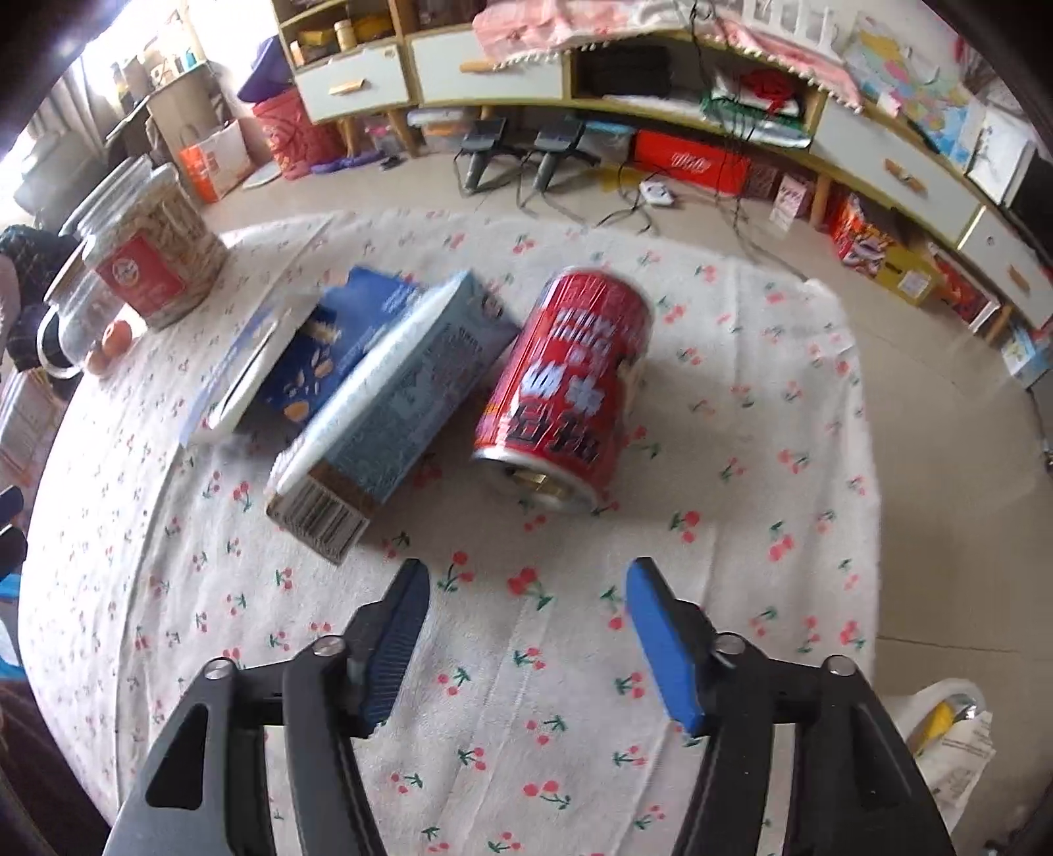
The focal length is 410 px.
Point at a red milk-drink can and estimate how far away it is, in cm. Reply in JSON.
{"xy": [550, 432], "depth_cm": 12.2}
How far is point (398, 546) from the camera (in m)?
0.159
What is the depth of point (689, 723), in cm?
6.1
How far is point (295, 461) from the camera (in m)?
0.119
